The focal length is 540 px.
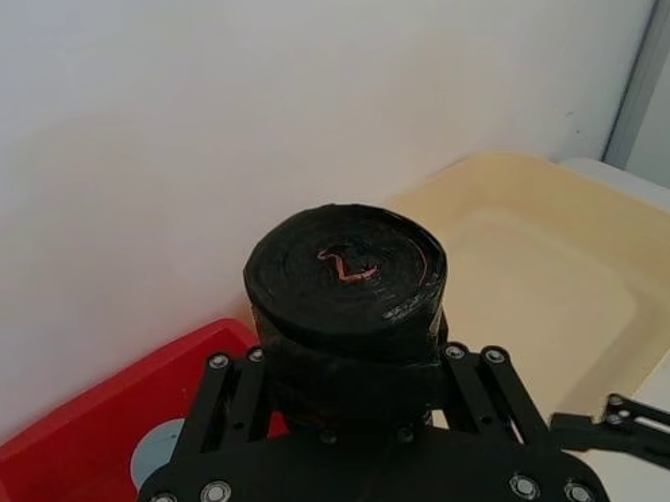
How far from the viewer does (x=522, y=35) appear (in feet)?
1.73

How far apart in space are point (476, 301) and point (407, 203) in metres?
0.11

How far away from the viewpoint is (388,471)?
103 mm

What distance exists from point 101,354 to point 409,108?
1.015 ft

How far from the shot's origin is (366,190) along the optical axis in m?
0.47

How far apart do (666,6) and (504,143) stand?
0.32 m

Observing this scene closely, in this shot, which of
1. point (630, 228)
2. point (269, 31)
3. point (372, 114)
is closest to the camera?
point (269, 31)

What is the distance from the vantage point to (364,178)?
45.9 centimetres

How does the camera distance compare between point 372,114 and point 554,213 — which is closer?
point 372,114

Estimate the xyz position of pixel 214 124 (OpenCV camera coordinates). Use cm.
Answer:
(-7.5, -7.9, 33.5)

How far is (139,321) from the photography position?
363 mm

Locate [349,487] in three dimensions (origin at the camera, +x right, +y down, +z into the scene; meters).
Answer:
(0.003, 0.045, 0.100)

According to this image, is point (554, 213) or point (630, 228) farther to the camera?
point (554, 213)

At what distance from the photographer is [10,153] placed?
0.26 m

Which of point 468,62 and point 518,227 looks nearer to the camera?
point 468,62

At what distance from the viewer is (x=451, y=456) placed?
0.10 meters

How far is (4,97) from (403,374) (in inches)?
9.39

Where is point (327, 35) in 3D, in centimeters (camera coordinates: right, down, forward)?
(-0.5, -14.7, 36.6)

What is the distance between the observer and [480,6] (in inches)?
18.23

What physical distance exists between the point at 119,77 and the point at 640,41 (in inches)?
28.38

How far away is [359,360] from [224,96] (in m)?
0.26

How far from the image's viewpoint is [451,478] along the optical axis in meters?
0.10

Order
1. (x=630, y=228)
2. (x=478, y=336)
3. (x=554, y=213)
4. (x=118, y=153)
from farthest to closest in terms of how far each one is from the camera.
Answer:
(x=554, y=213) → (x=630, y=228) → (x=478, y=336) → (x=118, y=153)
